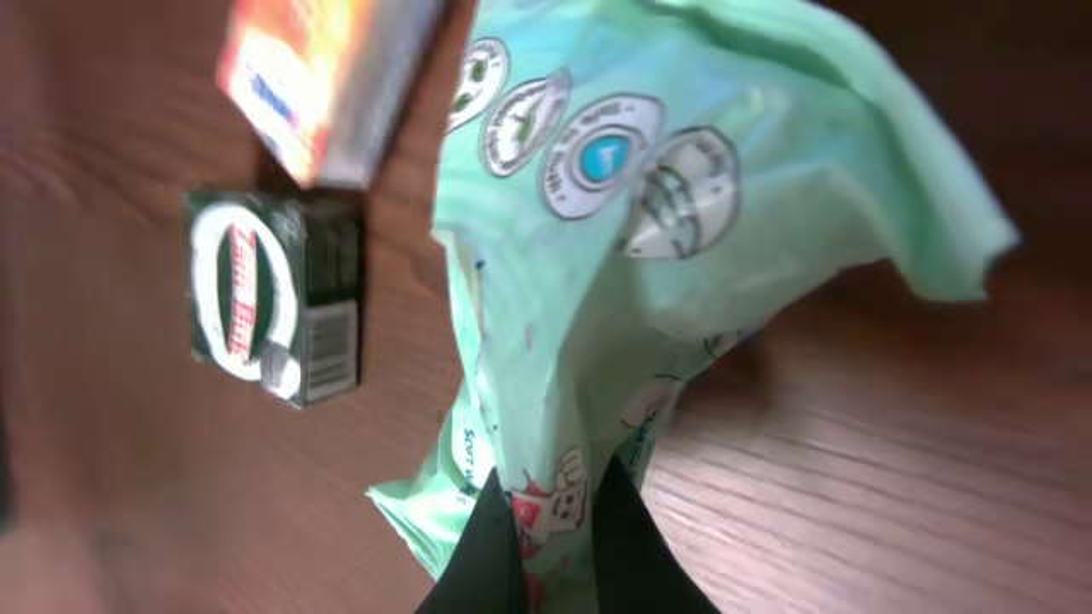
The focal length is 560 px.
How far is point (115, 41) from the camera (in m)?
0.247
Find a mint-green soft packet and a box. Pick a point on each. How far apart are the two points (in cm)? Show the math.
Mint-green soft packet: at (703, 154), depth ≈ 6.7 cm
Box: at (275, 246), depth ≈ 16.4 cm
Gap across the image ≈ 9.9 cm
Depth gap = 16.4 − 6.7 = 9.7 cm
Straight-line distance = √(gap across the image² + depth gap²) = √(9.9² + 9.7²) = 13.9 cm
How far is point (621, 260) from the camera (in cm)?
6.9
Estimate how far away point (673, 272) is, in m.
0.070
